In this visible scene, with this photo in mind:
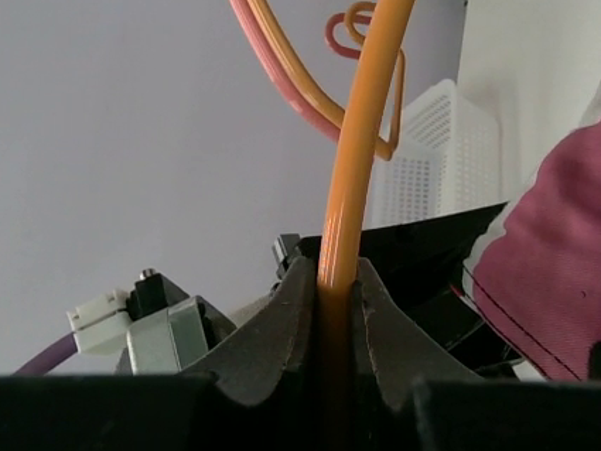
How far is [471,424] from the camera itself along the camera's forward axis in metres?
0.036

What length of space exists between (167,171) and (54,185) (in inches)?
6.63

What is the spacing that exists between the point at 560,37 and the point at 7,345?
91.1 cm

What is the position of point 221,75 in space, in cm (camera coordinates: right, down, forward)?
(-13.2, -25.3, 93.4)

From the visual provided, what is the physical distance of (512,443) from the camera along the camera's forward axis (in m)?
0.032

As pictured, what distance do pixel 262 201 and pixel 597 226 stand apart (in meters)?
0.828

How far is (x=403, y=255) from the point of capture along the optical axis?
19.8 cm

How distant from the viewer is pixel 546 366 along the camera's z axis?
0.155 meters

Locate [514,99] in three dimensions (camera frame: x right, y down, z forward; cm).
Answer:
(31.5, -18.5, 78.2)

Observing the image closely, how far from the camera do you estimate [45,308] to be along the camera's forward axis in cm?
88.7

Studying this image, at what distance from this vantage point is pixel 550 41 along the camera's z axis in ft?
2.356

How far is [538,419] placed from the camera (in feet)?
0.107

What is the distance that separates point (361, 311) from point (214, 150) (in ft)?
2.822

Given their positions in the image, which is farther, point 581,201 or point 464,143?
point 464,143

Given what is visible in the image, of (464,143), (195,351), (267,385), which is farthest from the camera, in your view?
(464,143)

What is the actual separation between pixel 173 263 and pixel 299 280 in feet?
2.746

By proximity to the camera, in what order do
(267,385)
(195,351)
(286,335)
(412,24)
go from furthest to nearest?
(412,24) > (195,351) > (286,335) > (267,385)

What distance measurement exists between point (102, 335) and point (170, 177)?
30.32 inches

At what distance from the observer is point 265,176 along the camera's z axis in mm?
964

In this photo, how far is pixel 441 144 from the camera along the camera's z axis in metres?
0.960

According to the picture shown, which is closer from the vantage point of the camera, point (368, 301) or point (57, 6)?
point (368, 301)

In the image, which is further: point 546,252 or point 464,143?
point 464,143

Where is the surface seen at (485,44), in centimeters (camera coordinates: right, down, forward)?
(30.9, -30.2, 88.3)
